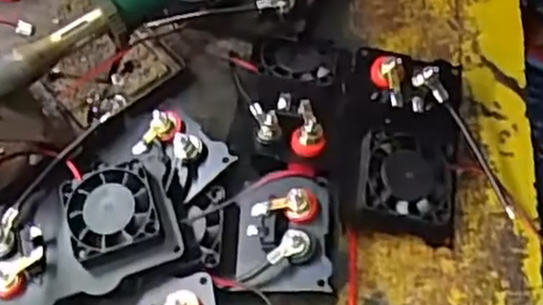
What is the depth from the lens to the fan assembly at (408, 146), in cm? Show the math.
Edge pixels: (405, 54), (395, 234)
Physical size across the line of sight ~ 8.7 cm
Size in the image = sqrt((405 - 395)**2 + (234 - 54)**2) = 180 px
Focal length ~ 760 px
Depth = focal length * physical size / size in the image = 760 * 8.7 / 180 = 36.7 cm
